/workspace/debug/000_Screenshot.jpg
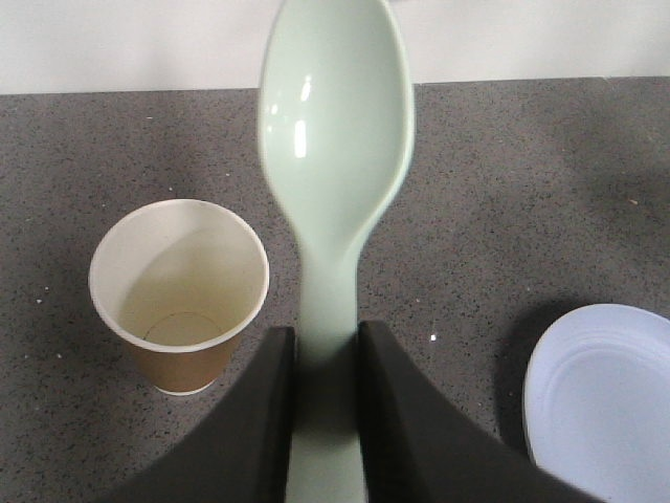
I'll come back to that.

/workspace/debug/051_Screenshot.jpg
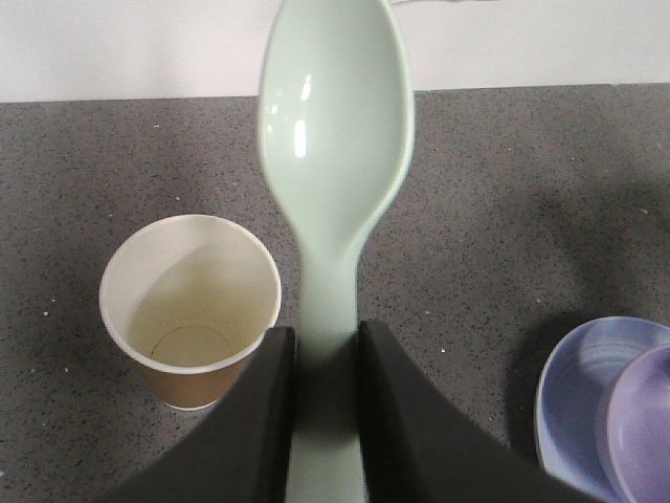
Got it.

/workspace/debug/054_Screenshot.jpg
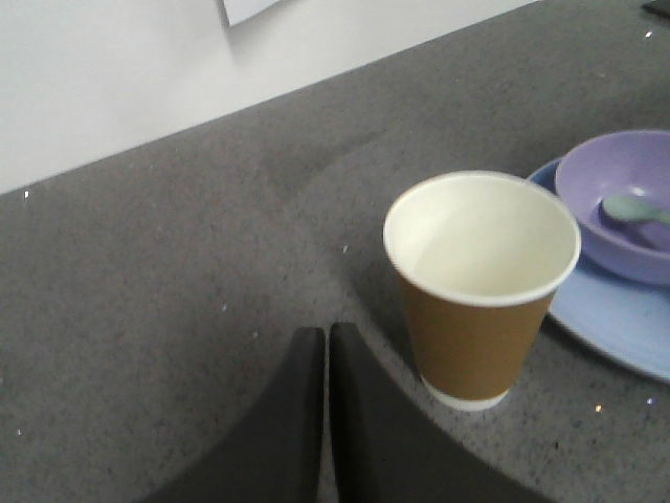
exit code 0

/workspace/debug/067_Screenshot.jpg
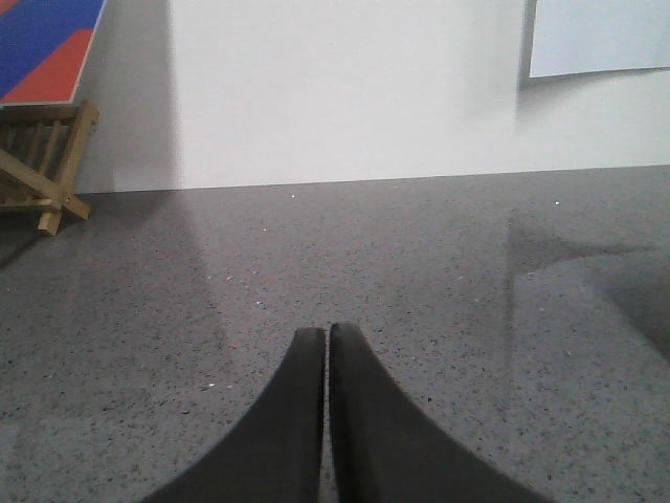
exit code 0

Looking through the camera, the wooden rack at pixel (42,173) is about 56 cm away.
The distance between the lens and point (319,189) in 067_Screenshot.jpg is 58 cm.
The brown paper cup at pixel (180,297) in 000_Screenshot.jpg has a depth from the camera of 35 cm.
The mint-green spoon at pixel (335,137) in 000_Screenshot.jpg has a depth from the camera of 12 cm.
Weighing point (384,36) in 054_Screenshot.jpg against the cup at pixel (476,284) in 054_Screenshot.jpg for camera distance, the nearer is the cup at pixel (476,284) in 054_Screenshot.jpg.
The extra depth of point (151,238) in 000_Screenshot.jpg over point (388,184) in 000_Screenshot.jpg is 17 cm.
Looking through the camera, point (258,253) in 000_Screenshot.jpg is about 27 cm away.
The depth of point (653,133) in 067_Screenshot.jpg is 62 cm.
